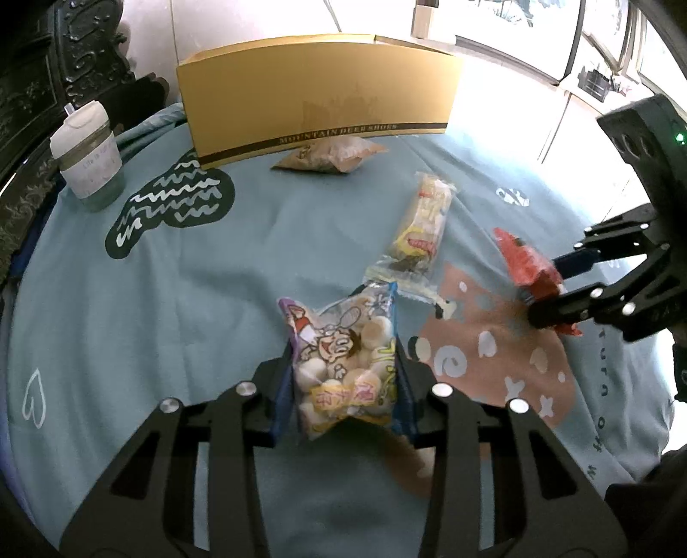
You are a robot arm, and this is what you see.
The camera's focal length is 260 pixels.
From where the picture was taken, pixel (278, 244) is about 6.6 inches away.
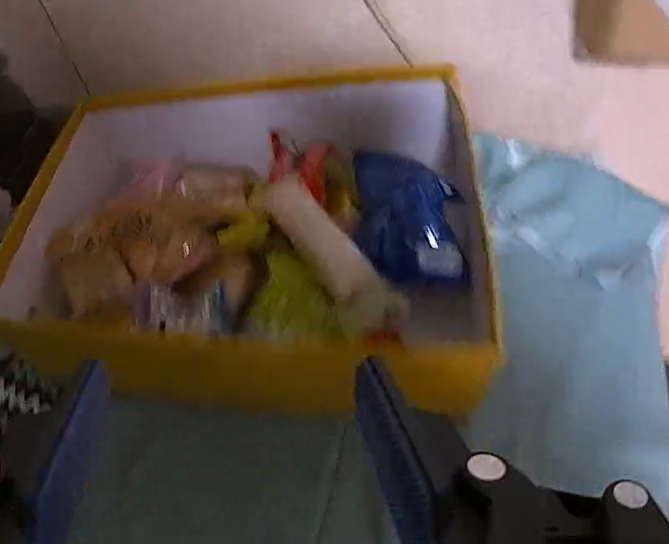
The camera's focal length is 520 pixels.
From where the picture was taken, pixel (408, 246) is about 13.0 inches away.
